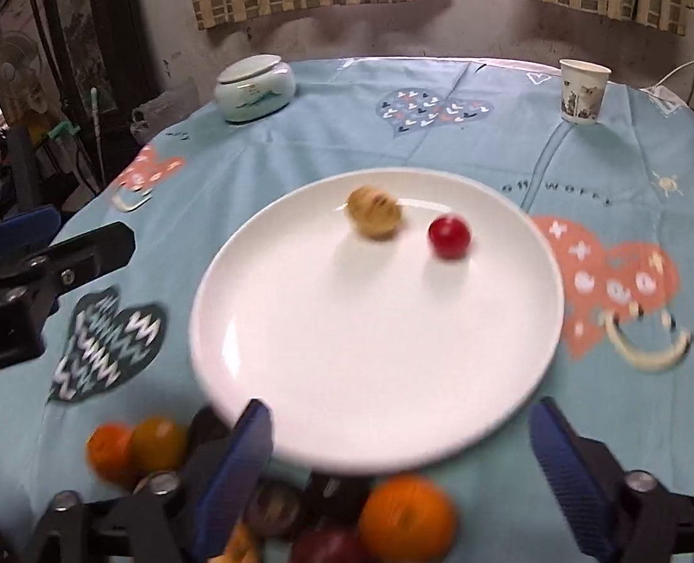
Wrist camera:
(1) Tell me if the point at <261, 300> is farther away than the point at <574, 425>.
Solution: Yep
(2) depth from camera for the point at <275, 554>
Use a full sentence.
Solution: From where the picture was taken, the point at <275, 554> is about 17.6 centimeters away.
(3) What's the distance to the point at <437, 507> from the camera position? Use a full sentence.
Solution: Along the camera's viewing axis, the point at <437, 507> is 15.3 centimeters out.
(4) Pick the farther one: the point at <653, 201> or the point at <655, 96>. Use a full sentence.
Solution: Measured from the camera, the farther of the point at <653, 201> and the point at <655, 96> is the point at <655, 96>.
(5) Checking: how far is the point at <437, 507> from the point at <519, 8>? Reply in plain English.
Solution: Straight-line distance, the point at <437, 507> to the point at <519, 8>: 119.0 centimeters.
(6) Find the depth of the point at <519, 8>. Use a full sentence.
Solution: The camera sees the point at <519, 8> at a depth of 82.1 centimeters.
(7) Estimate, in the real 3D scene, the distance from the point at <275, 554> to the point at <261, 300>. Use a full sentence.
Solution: The estimated distance from the point at <261, 300> to the point at <275, 554> is 18.5 centimeters.
